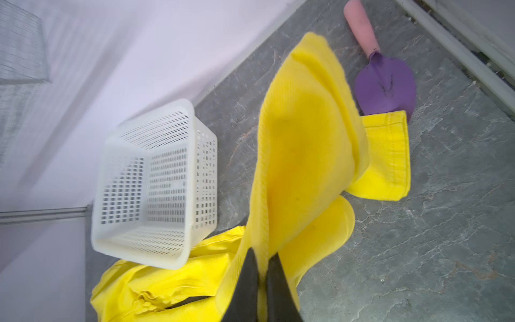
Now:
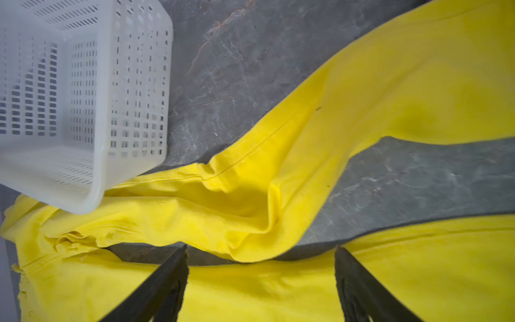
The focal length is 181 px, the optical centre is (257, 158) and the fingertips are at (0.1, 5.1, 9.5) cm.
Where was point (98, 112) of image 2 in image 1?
[189, 201]
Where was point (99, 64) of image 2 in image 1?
[188, 171]
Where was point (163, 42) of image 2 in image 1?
[212, 149]
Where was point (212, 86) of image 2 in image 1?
[244, 172]
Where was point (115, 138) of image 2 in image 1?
[197, 216]
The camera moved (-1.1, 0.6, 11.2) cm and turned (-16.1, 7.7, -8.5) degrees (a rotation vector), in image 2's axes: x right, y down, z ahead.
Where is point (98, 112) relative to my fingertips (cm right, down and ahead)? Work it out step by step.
Same point in image 1: (189, 201)
Lens distortion: small
Without the rotation = (189, 201) rotated by (16.1, -7.7, 8.5) degrees = (159, 138)
Disparity in x = 159 - 98 = 61 px
Pixels from centre = 159 - 257 = -98 px
Depth = (focal length · move right - pixels from centre · move ahead) / disparity = (181 · (-1.1) - (-98) · 11.2) / 61 = (-199.1 - (-1097.6)) / 61 = 898.5 / 61 = 14.7 cm
Right of the camera ≈ -12.9 cm
Down from the camera ≈ -3.5 cm
From the fingertips = (right, down, depth) - fingertips = (-12.9, -3.5, 14.7) - (0.1, 5.1, 9.5) = (-13.0, -8.6, 5.2) cm
Would the fingertips close on that exact spot? no
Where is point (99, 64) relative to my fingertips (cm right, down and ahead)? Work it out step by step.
Same point in image 1: (188, 171)
Lens distortion: small
Without the rotation = (188, 171) rotated by (16.1, -7.7, 8.5) degrees = (159, 105)
Disparity in x = 159 - 99 = 60 px
Pixels from centre = 159 - 257 = -98 px
Depth = (focal length · move right - pixels from centre · move ahead) / disparity = (181 · (-1.1) - (-98) · 11.2) / 60 = (-199.1 - (-1097.6)) / 60 = 898.5 / 60 = 15.0 cm
Right of the camera ≈ -13.2 cm
Down from the camera ≈ -7.3 cm
From the fingertips = (right, down, depth) - fingertips = (-13.2, -7.3, 15.0) - (0.1, 5.1, 9.5) = (-13.3, -12.4, 5.5) cm
Would the fingertips close on that exact spot? no
